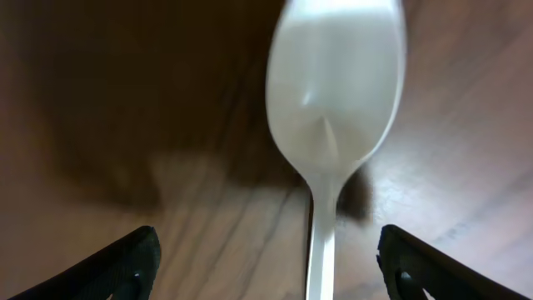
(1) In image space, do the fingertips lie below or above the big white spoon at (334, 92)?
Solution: below
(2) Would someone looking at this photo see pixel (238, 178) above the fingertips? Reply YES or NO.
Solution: YES
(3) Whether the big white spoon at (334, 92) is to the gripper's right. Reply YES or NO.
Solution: YES
